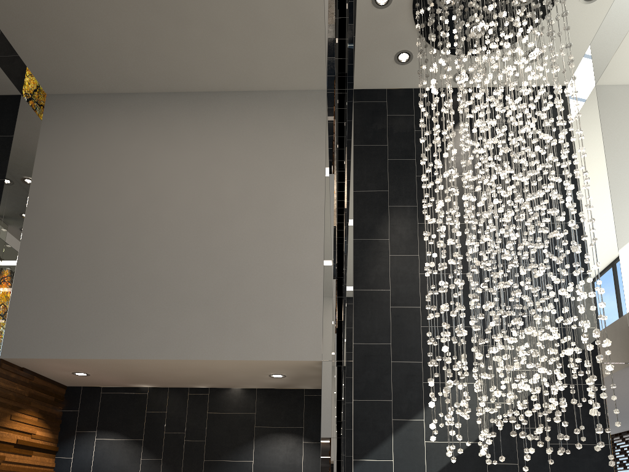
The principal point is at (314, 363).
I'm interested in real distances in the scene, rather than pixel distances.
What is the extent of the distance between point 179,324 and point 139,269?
2.47 feet

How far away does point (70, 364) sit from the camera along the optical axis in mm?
5467

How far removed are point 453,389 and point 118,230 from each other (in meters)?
3.80

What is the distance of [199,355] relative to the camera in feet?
17.0

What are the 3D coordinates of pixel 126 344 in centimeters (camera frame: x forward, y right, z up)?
(525, -186, 19)

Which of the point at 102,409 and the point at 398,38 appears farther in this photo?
the point at 102,409

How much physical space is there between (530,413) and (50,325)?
4.54 meters

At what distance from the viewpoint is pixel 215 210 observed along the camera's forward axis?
5586 millimetres

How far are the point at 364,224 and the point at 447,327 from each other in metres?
1.98

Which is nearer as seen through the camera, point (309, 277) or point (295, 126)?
point (309, 277)

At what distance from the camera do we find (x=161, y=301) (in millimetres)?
5349

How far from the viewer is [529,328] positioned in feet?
11.7

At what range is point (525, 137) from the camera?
5646mm

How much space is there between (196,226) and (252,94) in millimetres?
1720

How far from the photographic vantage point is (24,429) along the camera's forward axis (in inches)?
222

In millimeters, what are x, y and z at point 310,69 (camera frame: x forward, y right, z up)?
(5642, -43, 3132)

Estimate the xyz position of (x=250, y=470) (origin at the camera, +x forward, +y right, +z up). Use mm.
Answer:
(6155, -746, -1245)

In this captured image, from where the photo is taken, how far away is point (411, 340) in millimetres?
5128

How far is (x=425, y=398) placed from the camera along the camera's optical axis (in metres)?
4.98

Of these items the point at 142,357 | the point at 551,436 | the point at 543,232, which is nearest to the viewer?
the point at 543,232

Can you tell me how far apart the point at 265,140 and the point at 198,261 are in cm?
157

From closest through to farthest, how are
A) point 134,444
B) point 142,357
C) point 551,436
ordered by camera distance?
point 551,436 < point 142,357 < point 134,444

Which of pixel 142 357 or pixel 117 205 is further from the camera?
pixel 117 205
